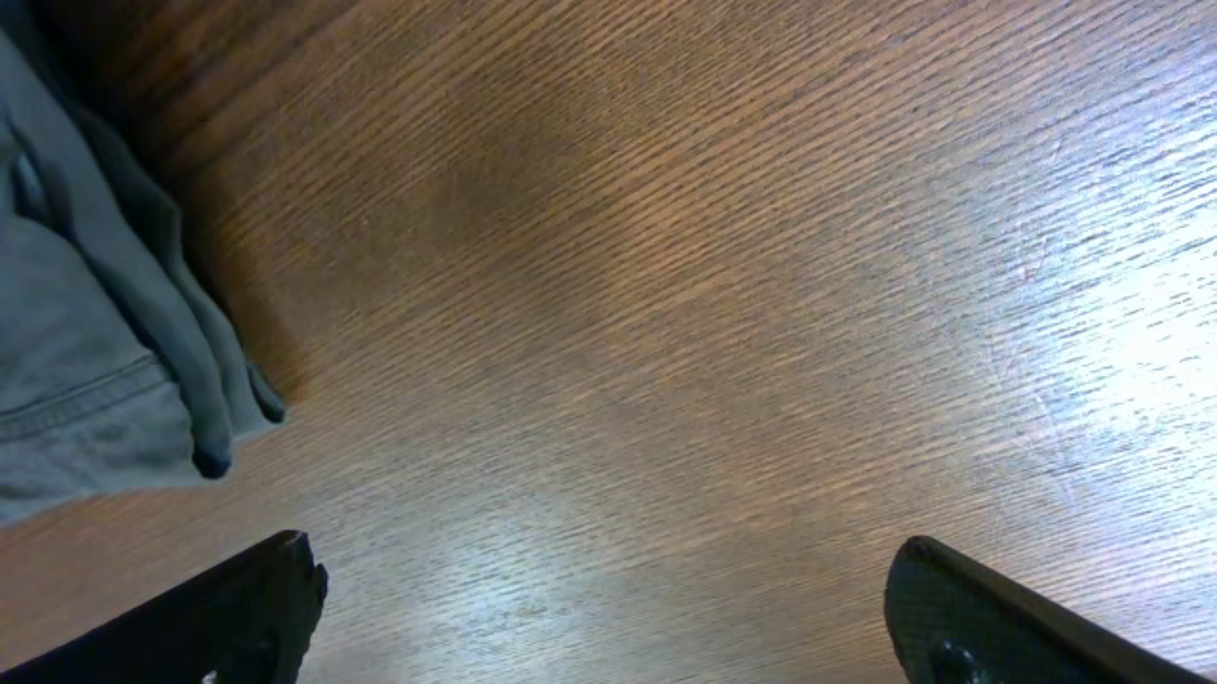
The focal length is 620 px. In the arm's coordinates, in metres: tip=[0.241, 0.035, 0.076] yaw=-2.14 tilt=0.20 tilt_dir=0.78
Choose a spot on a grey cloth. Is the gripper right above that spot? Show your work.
Grey cloth: pixel (134, 390)
Spot straight below the gripper: (666, 345)
Error right in the image: about -0.170 m
Error up in the image: about -0.023 m
Image right, in the arm's axes = (cos(yaw), sin(yaw)) = (cos(-2.14), sin(-2.14)) = (-0.539, -0.842)
Image up, in the arm's axes = (-sin(yaw), cos(yaw)) = (0.842, -0.539)
Move = error right * image right + error up * image up = -0.170 * (-0.539, -0.842) + (-0.023) * (0.842, -0.539) = (0.072, 0.156) m
Target = tip + move = (0.241, 0.035) + (0.072, 0.156) = (0.313, 0.191) m
Length of the move = sqrt(0.072^2 + 0.156^2) = 0.172 m
Lined up (within 0.02 m)? 0.172 >= 0.02, so no
